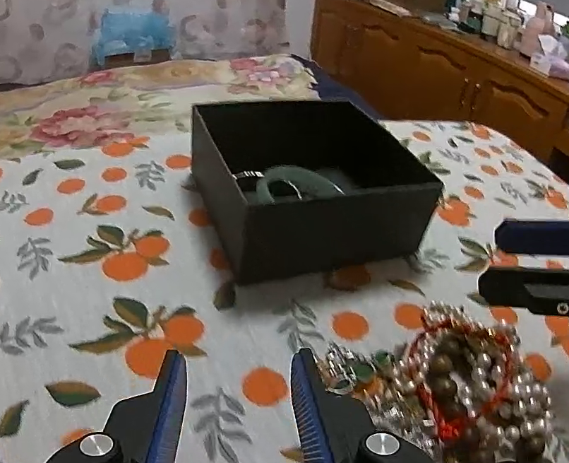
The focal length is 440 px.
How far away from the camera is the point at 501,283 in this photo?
0.544 ft

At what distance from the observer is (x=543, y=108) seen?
1.193m

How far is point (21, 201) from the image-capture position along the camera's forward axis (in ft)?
0.898

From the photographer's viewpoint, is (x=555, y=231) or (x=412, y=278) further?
(x=412, y=278)

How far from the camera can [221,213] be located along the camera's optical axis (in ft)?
0.838

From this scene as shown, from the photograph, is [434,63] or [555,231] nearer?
[555,231]

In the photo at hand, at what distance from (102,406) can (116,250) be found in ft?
0.349

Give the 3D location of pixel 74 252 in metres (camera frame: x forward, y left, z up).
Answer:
(0.242, 0.127, -0.012)

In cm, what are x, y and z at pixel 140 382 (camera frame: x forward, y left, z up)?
(18.4, 6.6, -6.9)

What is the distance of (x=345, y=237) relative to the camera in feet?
0.806

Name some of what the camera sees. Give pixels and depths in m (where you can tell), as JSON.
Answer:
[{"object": "silver cuff bracelet", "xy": [250, 177]}, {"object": "orange-print bedspread", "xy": [15, 268], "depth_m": 0.224}, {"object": "green jade bangle", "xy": [308, 185]}, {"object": "cluttered wooden dresser", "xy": [488, 85], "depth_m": 1.366}, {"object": "black open box", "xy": [333, 233], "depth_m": 0.240}]

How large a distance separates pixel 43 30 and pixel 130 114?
3.525 feet

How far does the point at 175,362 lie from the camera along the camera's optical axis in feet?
0.356

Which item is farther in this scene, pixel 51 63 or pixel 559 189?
pixel 51 63

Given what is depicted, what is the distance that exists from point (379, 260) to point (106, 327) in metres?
0.169

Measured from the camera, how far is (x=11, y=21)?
1.513 m

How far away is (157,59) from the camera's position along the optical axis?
1.764 meters

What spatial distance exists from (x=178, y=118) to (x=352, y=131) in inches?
33.13
